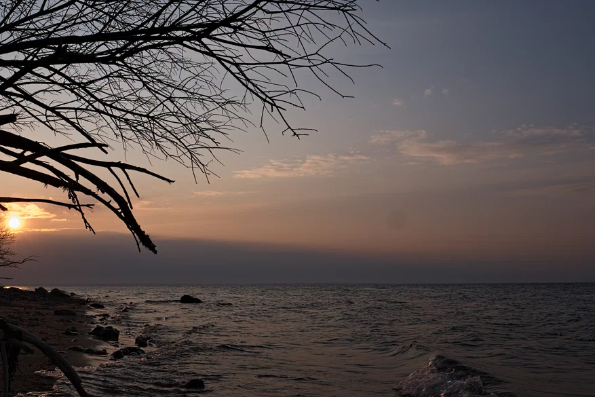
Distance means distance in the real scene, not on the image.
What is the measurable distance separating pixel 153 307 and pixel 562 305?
28743mm

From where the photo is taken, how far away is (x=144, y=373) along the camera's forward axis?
1009 centimetres

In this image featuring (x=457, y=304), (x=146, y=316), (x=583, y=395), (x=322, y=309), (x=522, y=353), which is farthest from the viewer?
(x=457, y=304)

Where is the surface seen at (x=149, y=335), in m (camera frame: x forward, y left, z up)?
(17.12, 4.76, -4.40)

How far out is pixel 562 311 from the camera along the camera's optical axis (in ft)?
108

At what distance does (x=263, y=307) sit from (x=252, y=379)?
25753 millimetres

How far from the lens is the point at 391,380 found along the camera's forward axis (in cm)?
1106

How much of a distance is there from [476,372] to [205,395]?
6.20 meters

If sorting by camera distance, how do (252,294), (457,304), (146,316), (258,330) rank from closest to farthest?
(258,330) < (146,316) < (457,304) < (252,294)

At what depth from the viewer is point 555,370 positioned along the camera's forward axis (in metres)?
13.1

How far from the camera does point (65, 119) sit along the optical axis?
119 inches

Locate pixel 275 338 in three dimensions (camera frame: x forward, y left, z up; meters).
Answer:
(17.19, 0.73, -4.49)

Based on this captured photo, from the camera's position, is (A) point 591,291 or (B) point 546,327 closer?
(B) point 546,327

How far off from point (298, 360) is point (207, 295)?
158 ft

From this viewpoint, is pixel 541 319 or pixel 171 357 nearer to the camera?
pixel 171 357

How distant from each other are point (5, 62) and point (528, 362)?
1450 cm

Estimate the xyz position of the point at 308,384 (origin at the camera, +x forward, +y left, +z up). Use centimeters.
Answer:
(996, -19, -343)

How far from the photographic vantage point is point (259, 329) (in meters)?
20.3

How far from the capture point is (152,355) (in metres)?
12.5

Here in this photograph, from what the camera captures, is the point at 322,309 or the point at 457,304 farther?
the point at 457,304

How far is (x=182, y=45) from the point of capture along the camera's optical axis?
8.96 ft

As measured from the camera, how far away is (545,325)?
24005mm

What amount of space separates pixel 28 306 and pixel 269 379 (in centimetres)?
1648
